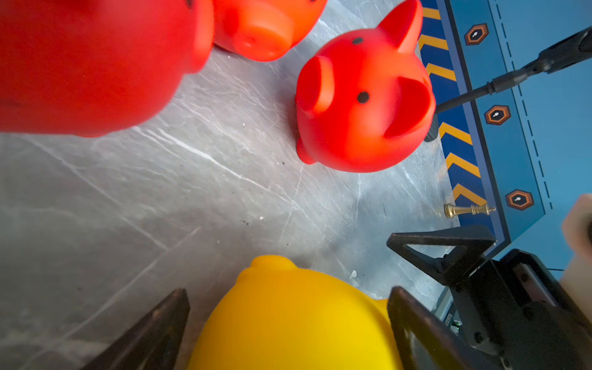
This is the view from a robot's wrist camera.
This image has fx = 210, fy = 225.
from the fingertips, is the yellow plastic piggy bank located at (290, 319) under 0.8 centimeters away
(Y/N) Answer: N.
